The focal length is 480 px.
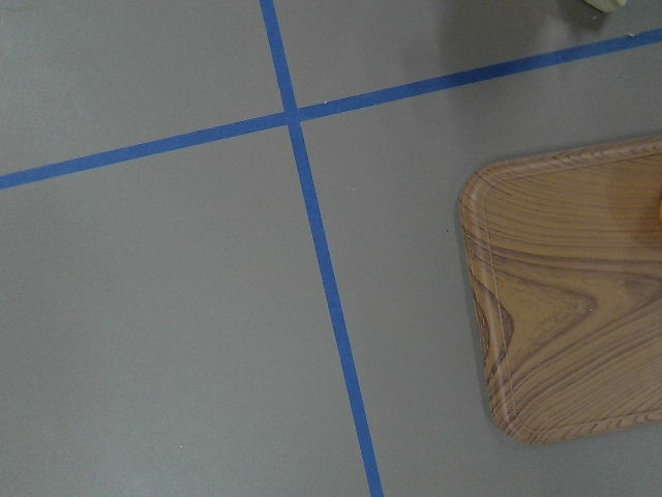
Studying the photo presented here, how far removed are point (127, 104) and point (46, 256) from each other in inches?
5.20

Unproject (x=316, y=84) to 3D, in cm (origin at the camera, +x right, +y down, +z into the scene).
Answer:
(-1.1, -12.5, 36.1)

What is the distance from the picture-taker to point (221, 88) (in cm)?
36.0

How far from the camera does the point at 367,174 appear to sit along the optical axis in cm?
36.5

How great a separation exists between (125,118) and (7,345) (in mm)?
199

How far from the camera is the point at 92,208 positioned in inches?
14.38

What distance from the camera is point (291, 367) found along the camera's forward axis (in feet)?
1.230

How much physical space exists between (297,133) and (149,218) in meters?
0.130

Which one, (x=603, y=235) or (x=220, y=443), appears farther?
(x=220, y=443)

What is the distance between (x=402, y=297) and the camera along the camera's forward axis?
372 mm

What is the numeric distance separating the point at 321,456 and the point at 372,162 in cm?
23.4

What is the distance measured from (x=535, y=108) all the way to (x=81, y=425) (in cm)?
42.8

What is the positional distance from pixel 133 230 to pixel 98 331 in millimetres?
84

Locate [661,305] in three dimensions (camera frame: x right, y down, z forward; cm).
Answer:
(24.7, 4.2, 35.8)

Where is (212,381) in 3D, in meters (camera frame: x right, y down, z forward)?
(-0.093, 0.102, 0.375)

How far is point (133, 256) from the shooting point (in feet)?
1.207

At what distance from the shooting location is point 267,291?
37.1cm

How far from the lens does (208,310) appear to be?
0.371m

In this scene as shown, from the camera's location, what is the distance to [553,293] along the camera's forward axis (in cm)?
35.7
